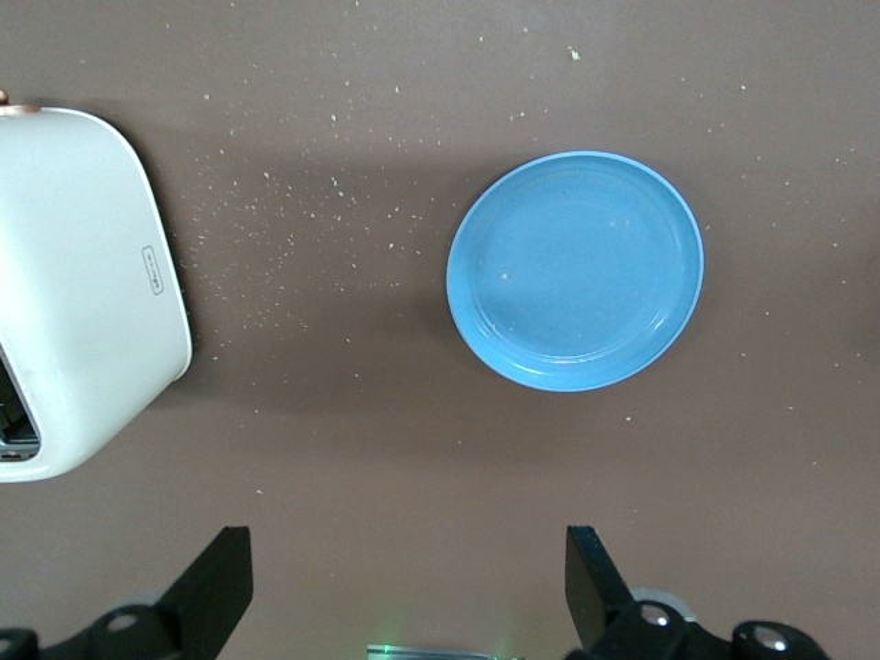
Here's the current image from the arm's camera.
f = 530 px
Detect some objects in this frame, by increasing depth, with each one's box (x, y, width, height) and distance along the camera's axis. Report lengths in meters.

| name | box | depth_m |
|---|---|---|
| white toaster | [0, 92, 191, 389] | 0.344 |
| blue plate | [447, 151, 257, 241] | 0.431 |

